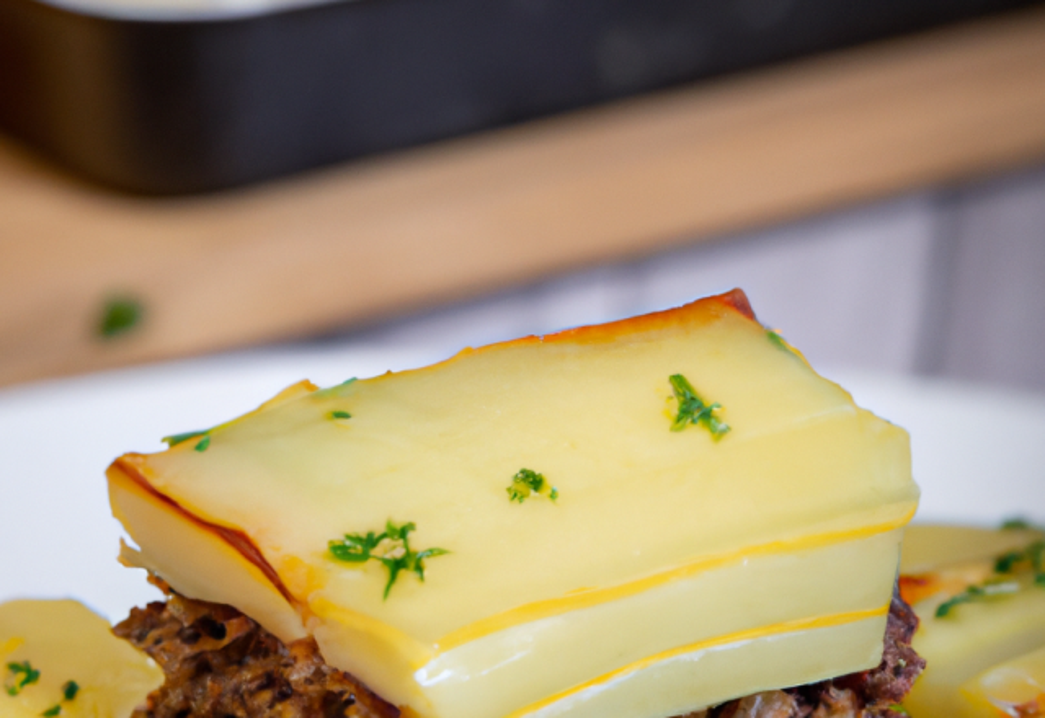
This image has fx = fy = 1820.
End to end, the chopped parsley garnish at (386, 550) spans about 1.2 cm.
